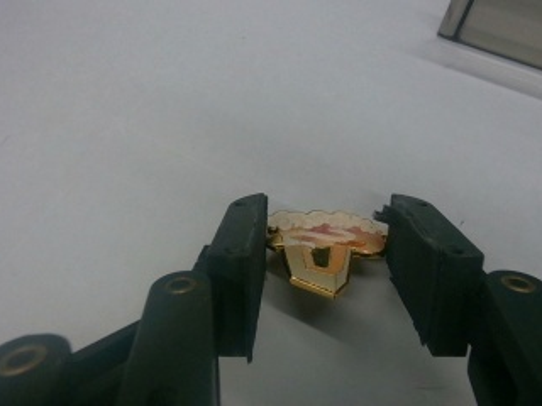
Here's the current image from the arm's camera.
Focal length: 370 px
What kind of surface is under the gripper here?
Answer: A plain, smooth white surface
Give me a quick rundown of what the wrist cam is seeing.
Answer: Two dark gripper fingers are on either side of a small gold-edged pin with pink and cream colouring. The surface below is plain and pale, and part of a grey object shows in the top right corner.
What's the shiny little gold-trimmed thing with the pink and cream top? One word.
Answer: Pin
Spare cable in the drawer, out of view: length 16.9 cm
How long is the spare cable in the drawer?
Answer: The spare cable is 16.9 cm long.
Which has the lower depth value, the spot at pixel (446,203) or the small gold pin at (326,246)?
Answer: small gold pin at (326,246)
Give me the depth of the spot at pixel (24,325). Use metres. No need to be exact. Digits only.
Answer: 0.11
